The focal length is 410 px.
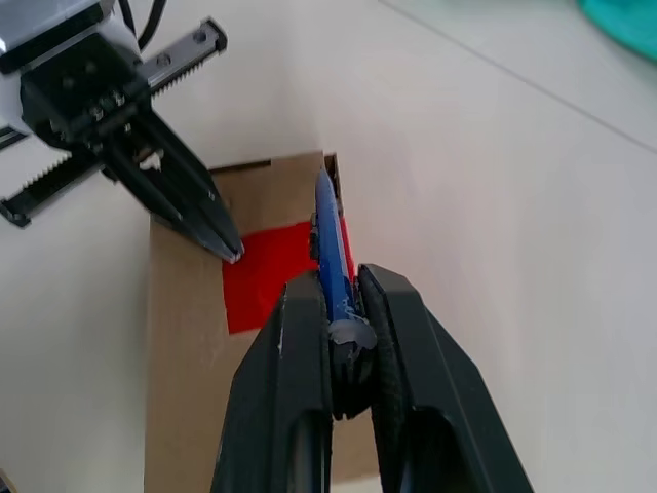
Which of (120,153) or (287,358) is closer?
(287,358)

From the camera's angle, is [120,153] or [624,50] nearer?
[120,153]

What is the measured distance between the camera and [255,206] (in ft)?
0.630

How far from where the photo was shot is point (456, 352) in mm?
67

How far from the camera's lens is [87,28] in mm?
140

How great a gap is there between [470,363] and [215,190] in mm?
136

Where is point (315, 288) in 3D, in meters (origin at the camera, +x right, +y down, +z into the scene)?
(-0.001, 0.008, 0.081)

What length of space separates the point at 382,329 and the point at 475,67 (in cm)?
28.1

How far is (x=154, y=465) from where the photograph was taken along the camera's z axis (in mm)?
147

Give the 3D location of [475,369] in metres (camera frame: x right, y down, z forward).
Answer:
(0.025, 0.020, 0.065)

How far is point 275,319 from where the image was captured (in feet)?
0.238

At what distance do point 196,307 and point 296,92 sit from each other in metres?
0.186

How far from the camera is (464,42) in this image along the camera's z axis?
0.299 m

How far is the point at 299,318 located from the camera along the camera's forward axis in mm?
70

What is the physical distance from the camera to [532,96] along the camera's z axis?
0.277 metres

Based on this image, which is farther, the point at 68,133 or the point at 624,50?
the point at 624,50

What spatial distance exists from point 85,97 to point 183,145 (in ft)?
0.132
